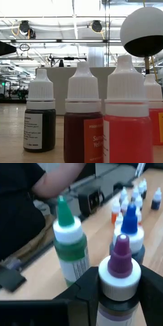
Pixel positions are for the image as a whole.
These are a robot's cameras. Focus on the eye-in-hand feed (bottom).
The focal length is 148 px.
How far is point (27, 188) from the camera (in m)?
0.64
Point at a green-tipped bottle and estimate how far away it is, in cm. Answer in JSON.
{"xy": [69, 240], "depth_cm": 14.1}
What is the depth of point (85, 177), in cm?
289.1
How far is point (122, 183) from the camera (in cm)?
47.3
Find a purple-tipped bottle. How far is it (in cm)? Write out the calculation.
Location: (119, 271)
Edge pixels: (110, 256), (131, 256)
Apparent span = 131 - 110 = 21 px
Physical span: about 1.1 cm
Distance from the camera = focal length * physical span / apparent span = 148 * 1.1 / 21 = 7.8 cm
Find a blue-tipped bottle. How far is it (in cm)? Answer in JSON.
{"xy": [129, 231], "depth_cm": 12.6}
